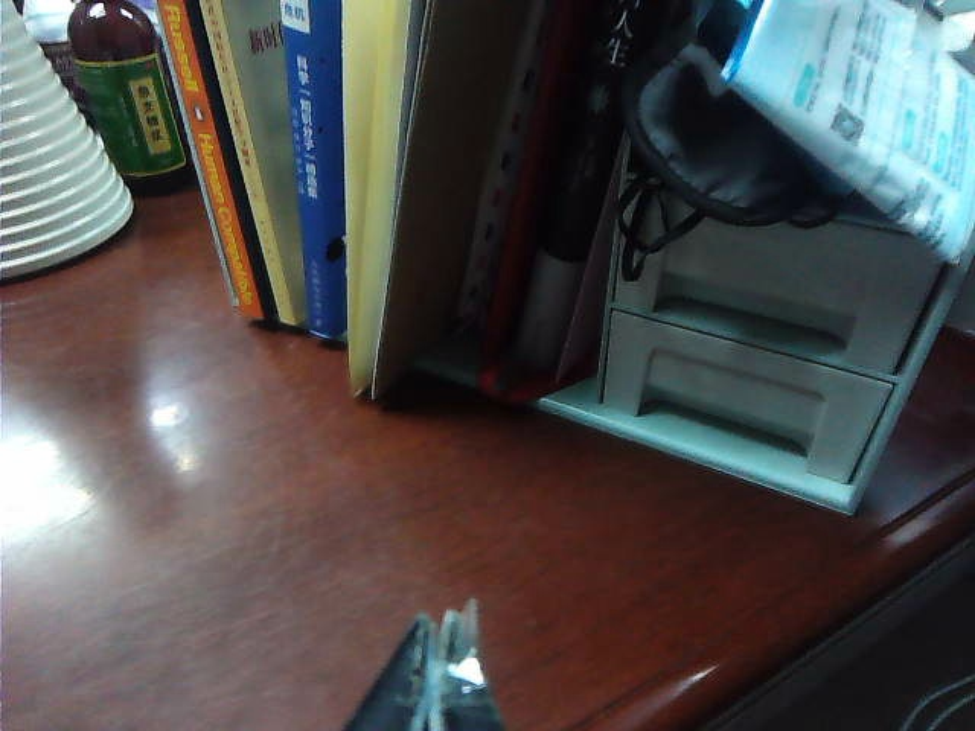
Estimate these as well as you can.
Prompt: how much left or right till im lined up with the olive-spined book at column 256, row 153
Response: Left 11.6 centimeters

Prompt: how much left or right till im lined up with the bright blue paperback book at column 317, row 169
Response: Left 8.1 centimeters

Prompt: how much left or right till im lined up with the yellow folder at column 374, row 183
Response: Left 4.4 centimeters

Prompt: what's the forward distance to the yellow folder at column 374, row 183 from the fingertips along the tool axis
Response: 21.1 centimeters

